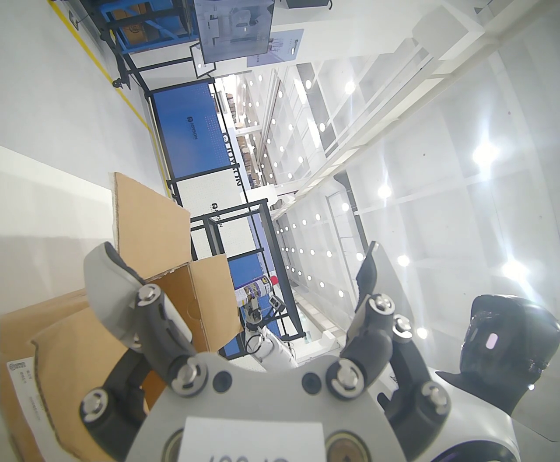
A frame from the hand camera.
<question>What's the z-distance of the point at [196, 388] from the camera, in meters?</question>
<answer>0.056 m</answer>
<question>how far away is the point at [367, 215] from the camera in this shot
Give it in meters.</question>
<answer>5.298 m</answer>
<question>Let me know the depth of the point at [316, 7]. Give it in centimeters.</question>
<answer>244.4 cm</answer>
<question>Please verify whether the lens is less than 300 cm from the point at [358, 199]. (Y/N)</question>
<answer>N</answer>
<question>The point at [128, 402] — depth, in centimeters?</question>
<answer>6.8 cm</answer>
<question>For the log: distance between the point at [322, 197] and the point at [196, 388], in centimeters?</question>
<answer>683.9 cm</answer>
